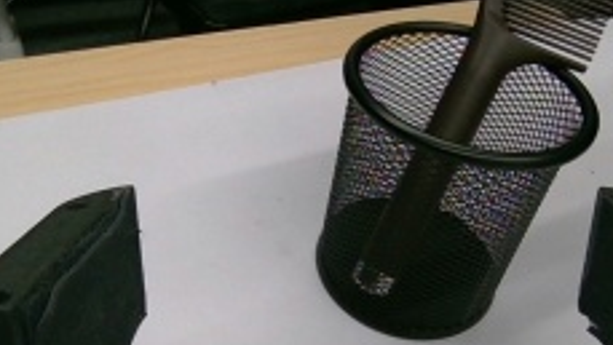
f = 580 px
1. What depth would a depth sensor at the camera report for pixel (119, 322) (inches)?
Approximately 4in.
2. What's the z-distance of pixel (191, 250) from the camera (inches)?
Approximately 10in.
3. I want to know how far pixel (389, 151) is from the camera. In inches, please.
Approximately 8in.
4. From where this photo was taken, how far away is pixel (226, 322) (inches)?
Approximately 9in.
